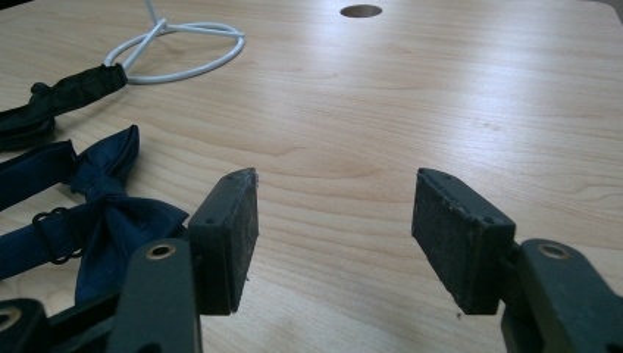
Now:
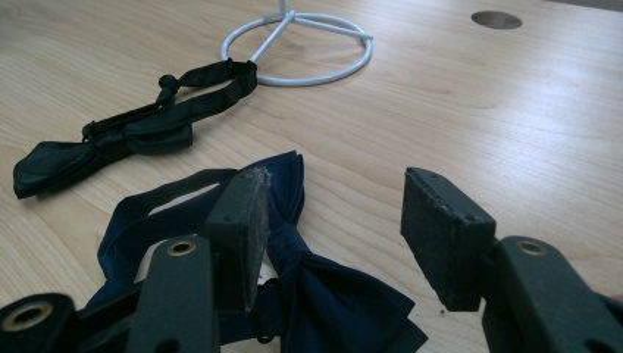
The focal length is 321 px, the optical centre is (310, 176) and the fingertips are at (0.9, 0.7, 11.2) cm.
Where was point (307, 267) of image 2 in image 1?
[110, 204]
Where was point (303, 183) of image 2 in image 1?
[135, 148]
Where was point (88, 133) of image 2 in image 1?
out of view
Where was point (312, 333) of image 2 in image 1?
[113, 259]
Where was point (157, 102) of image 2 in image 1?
[27, 105]
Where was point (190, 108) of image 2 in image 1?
[50, 105]
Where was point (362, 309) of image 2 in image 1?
[150, 228]
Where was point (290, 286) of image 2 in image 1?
[93, 220]
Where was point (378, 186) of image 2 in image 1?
[212, 146]
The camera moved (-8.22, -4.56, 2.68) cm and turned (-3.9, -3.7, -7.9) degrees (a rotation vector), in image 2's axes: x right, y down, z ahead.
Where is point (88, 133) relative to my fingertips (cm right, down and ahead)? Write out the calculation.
In image 1: out of view, so can't triangulate
Depth ≈ 18.4 cm
Right of the camera ≈ -12.9 cm
Down from the camera ≈ -2.5 cm
Offset = (right, down, depth) - fingertips = (-12.9, -2.5, 18.4) - (0.9, 0.7, 11.2) = (-13.8, -3.2, 7.2) cm
Between the fingers? no
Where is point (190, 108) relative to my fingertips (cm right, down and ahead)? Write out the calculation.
In image 1: (50, 105)
Lens distortion: small
Without the rotation = (50, 105) rotated by (3.9, 3.7, 7.9) degrees = (91, 53)
Parallax in x = 91 - 190 = -99 px
Pixels from centre = 91 - 310 = -219 px
Depth = (focal length · move right - pixels from centre · move ahead) / parallax = (321 · (-8.22) - (-219) · 2.68) / (-99) = (-2638.62 - (-586.92)) / (-99) = -2051.7 / (-99) = 20.7 cm
Right of the camera = (x - centre x) · depth / focal length = (190 - 310) · 20.7 / 321 = -7.7 cm
Down from the camera = (y - centre y) · depth / focal length = (108 - 176) · 20.7 / 321 = -4.4 cm
Offset = (right, down, depth) - fingertips = (-7.7, -4.4, 20.7) - (0.9, 0.7, 11.2) = (-8.6, -5.1, 9.5) cm
Between the fingers? no
